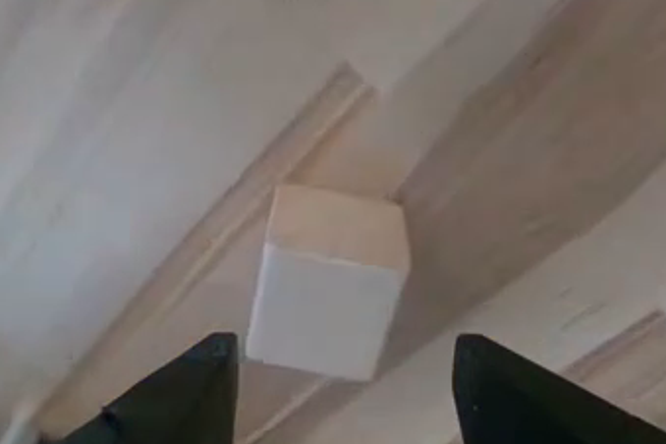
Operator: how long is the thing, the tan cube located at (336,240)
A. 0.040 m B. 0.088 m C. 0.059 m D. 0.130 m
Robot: A.
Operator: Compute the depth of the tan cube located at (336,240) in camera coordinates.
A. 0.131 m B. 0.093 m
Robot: A.
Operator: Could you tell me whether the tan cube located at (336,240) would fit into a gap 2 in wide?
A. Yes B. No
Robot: A.
